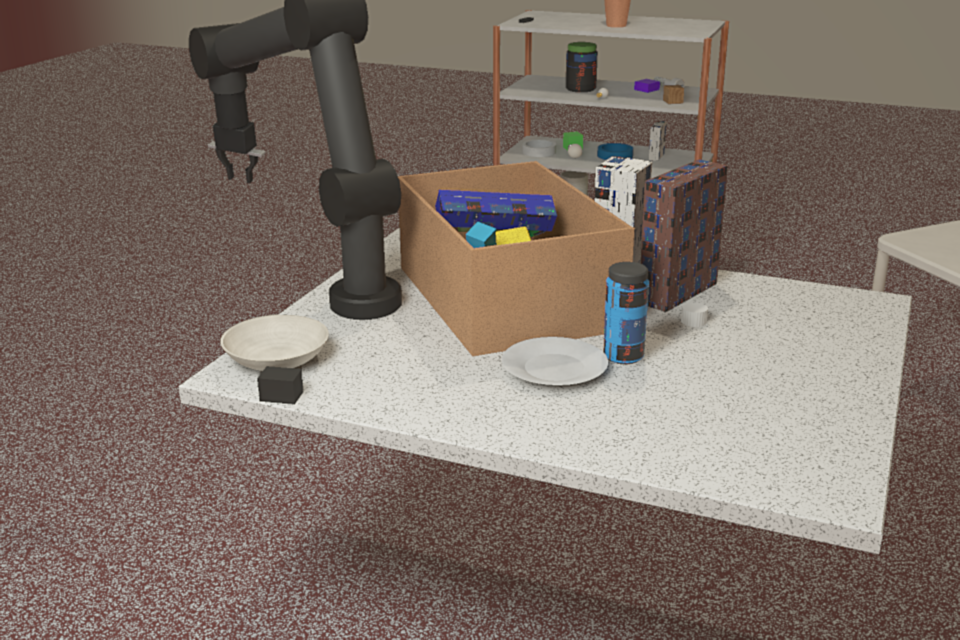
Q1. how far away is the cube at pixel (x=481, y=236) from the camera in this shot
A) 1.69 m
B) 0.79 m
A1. A

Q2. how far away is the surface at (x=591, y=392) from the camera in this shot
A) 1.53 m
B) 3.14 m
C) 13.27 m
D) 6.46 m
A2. A

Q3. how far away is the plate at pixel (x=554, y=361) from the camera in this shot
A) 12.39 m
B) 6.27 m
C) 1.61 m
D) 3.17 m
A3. C

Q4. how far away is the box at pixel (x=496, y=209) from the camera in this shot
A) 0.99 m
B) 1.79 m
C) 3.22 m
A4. B

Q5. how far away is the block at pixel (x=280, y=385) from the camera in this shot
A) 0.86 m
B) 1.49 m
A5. B

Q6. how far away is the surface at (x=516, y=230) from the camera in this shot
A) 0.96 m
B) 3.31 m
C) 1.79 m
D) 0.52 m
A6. C

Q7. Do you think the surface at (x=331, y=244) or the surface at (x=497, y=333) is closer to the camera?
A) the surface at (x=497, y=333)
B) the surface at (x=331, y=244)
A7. A

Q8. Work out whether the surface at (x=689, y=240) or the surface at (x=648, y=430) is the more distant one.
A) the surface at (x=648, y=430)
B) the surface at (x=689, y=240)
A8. B

